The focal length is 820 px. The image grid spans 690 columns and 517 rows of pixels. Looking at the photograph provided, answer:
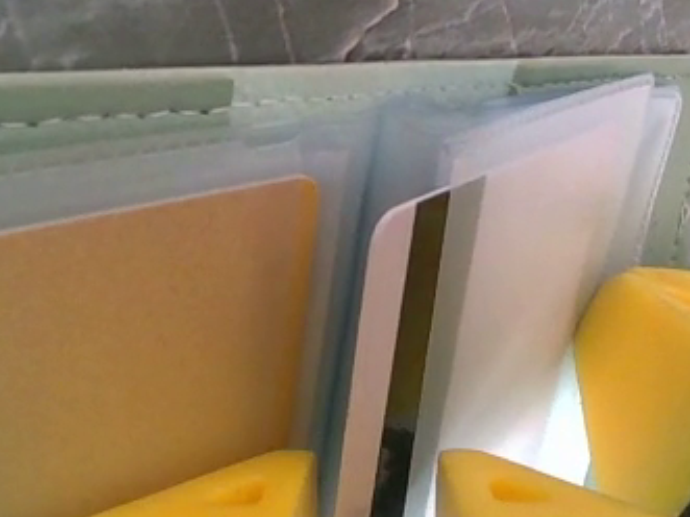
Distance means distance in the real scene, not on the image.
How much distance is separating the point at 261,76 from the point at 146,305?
24 mm

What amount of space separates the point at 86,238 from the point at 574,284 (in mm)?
83

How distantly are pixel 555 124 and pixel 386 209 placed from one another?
0.095ft

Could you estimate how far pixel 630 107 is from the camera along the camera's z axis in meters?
0.119

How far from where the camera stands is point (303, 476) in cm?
8.5

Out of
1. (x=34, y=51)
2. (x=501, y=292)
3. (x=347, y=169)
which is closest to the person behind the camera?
(x=34, y=51)

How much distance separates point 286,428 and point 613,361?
0.055 metres

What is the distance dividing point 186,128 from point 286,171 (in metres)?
0.011

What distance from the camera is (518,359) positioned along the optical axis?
12.0cm

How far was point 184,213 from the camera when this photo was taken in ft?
0.236

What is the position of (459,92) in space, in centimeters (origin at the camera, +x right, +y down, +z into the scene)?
(1.4, -2.0, 9.8)

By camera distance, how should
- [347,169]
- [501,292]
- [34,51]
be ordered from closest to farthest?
[34,51] → [347,169] → [501,292]

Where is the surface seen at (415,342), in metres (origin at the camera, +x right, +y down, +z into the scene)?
(0.008, 0.010, 0.097)

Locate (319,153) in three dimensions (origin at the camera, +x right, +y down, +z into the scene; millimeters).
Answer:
(-2, -11, 82)

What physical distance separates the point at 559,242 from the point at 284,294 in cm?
4.9

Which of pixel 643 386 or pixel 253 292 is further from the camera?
pixel 643 386

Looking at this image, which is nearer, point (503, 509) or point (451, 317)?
point (503, 509)

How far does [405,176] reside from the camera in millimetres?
86

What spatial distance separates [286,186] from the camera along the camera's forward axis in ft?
0.260

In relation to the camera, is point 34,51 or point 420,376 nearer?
point 34,51

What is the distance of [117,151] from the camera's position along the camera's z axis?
0.226 ft

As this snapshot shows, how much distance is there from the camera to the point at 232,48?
7.6cm

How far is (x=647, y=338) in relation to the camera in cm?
11.7
